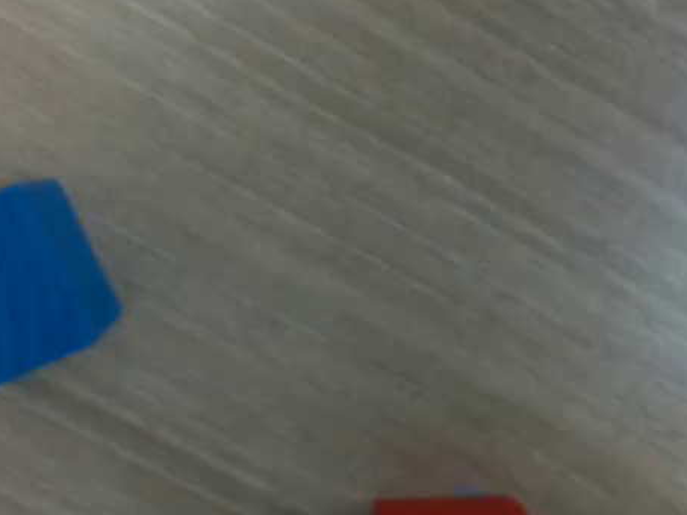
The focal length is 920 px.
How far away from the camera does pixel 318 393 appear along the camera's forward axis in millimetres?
160

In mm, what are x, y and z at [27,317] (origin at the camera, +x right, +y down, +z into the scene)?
(-45, 8, 130)

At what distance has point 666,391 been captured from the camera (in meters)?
0.164

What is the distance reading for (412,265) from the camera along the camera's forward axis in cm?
15.9

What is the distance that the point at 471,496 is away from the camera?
16.3 cm

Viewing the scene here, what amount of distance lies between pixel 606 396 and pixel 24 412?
10.1cm

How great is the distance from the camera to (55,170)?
0.153m

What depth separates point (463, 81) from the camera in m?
0.156

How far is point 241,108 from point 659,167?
0.232 ft

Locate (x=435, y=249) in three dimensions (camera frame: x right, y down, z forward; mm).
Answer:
(16, -1, 159)

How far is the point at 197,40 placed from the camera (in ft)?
0.500

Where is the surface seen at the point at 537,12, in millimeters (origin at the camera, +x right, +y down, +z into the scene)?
(32, -40, 155)

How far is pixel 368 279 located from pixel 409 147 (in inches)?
0.92

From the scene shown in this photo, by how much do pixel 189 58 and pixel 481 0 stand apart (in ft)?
0.160

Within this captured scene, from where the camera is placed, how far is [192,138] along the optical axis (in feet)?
0.505

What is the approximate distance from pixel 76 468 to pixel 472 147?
0.288 ft

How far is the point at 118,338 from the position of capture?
15.7cm
